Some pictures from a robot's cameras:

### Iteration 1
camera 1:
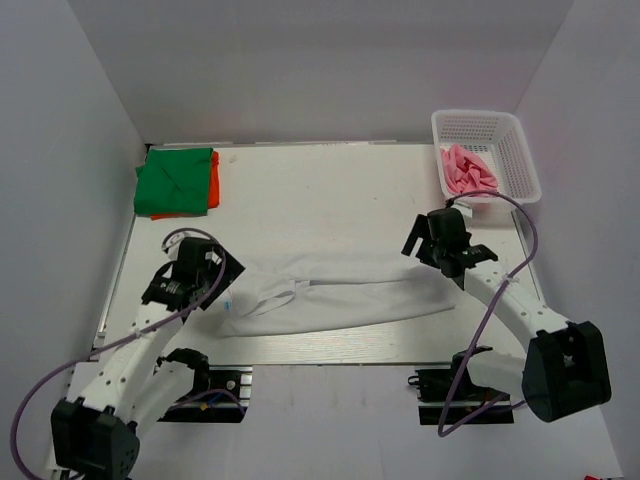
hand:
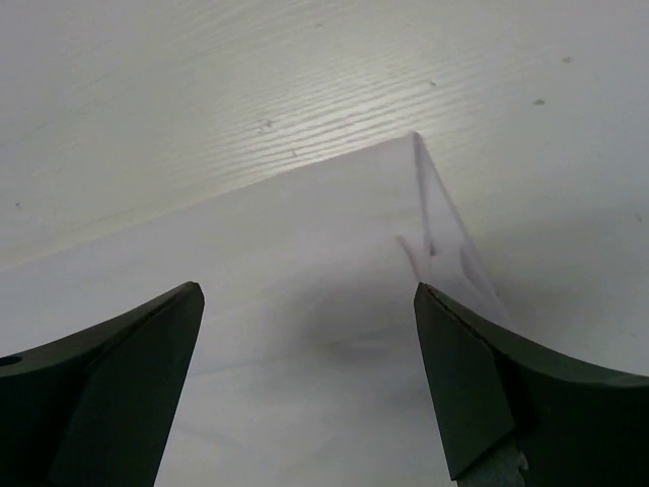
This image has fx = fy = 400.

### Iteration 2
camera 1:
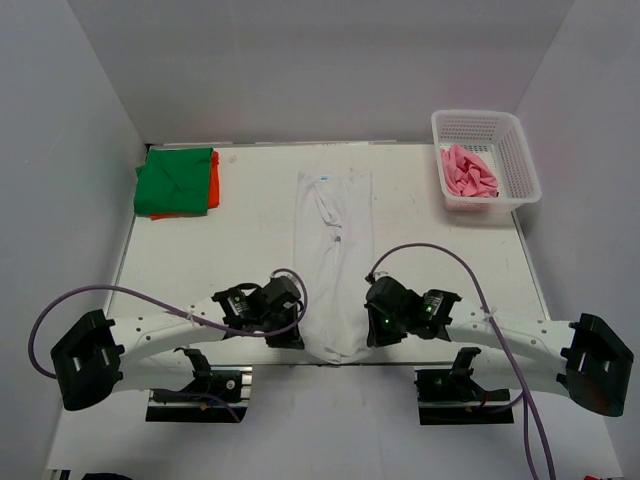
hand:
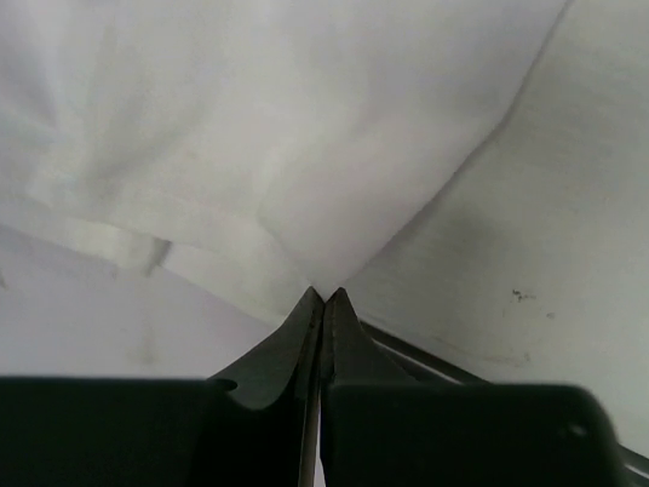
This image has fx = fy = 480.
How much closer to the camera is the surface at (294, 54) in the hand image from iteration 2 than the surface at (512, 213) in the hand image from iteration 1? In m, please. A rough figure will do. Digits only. 0.06
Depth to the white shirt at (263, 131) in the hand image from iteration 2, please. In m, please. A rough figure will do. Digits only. 0.16
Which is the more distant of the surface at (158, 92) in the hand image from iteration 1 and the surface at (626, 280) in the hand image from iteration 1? surface at (158, 92) in the hand image from iteration 1
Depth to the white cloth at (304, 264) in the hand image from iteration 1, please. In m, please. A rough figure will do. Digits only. 0.23
